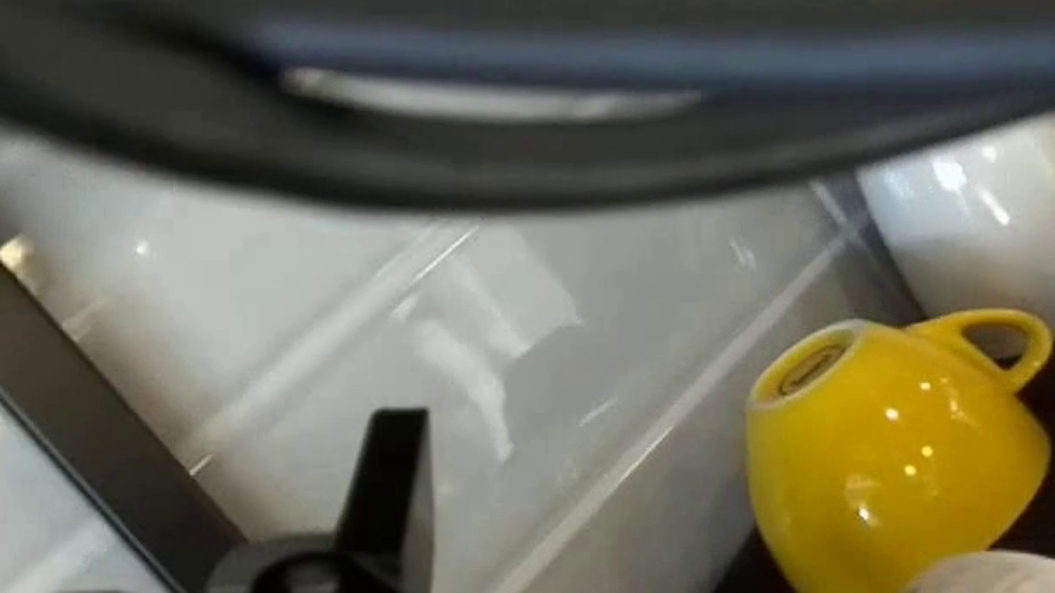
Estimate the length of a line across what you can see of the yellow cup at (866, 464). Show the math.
Real size ≈ 8.8 cm
Edges: (749, 475), (1048, 449)
Apparent size = √((1048 - 749)² + (475 - 449)²) = 300 px
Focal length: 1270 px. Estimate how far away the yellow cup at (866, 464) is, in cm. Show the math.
Distance from the camera = focal length × real size / apparent size = 1270 × 8.8 / 300 = 37.3 cm
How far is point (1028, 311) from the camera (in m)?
0.445
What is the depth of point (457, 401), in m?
0.430
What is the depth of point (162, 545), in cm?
37.1
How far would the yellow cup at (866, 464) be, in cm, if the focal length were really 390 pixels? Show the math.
Distance from the camera = focal length × real size / apparent size = 390 × 8.8 / 300 = 11.4 cm
